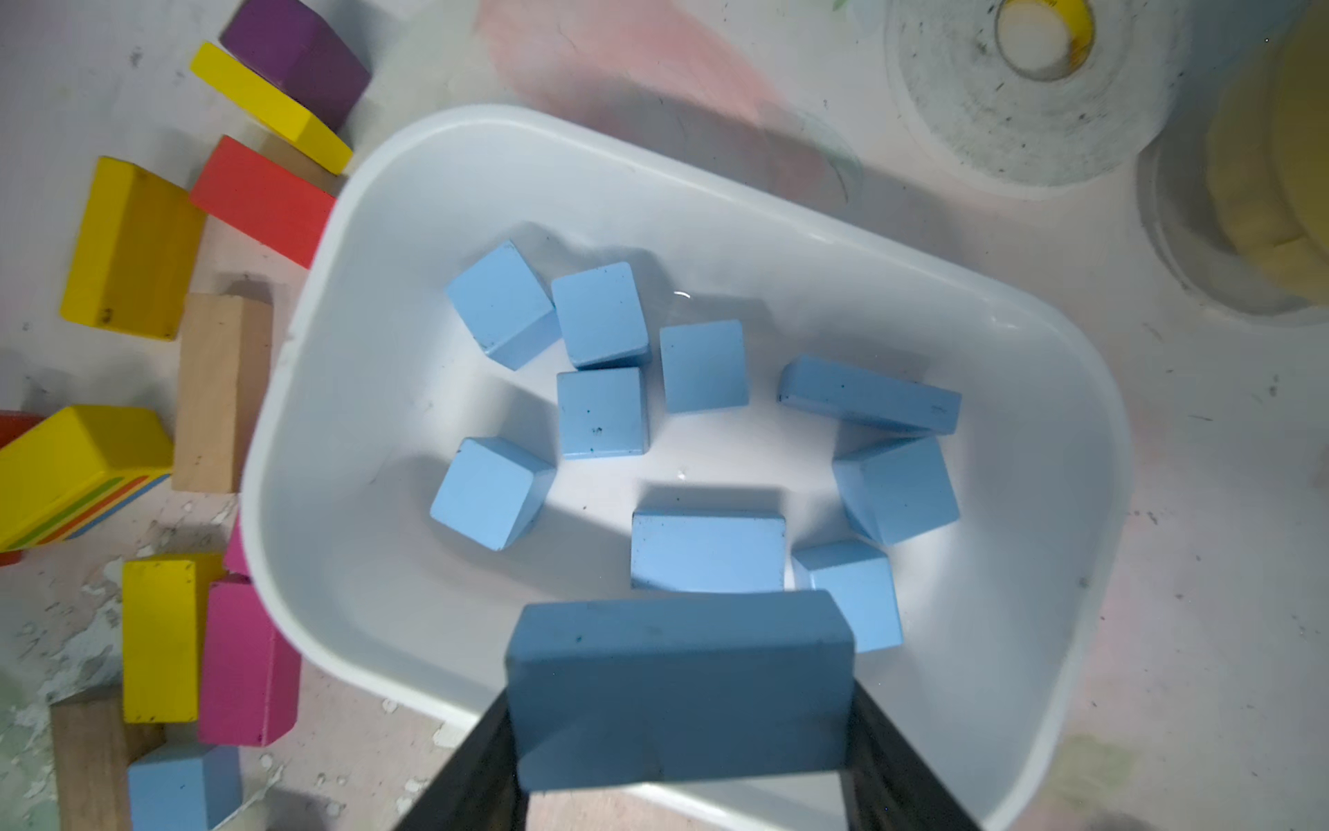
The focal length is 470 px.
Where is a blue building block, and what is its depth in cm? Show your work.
Pixel: (603, 410)
Edge pixels: (559, 415), (645, 410)
Size in pixels = sqrt((645 - 559)^2 + (415 - 410)^2) = 86 px
Physical size ≈ 3.1 cm
Distance from the camera = focal length * physical size / size in pixels = 470 * 3.1 / 86 = 16.9 cm
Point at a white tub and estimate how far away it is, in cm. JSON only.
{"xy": [1043, 590], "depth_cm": 14.8}
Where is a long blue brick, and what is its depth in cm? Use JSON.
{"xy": [680, 687], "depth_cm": 7.7}
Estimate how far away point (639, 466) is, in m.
0.197
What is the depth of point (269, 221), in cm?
18.9
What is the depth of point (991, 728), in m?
0.149
